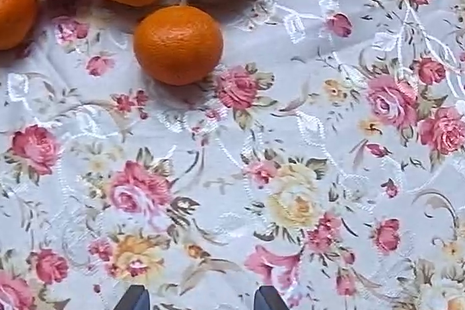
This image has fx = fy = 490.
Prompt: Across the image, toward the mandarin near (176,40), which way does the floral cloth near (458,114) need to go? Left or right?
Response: left

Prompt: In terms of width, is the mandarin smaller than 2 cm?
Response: no

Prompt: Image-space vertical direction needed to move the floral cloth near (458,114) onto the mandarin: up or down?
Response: up

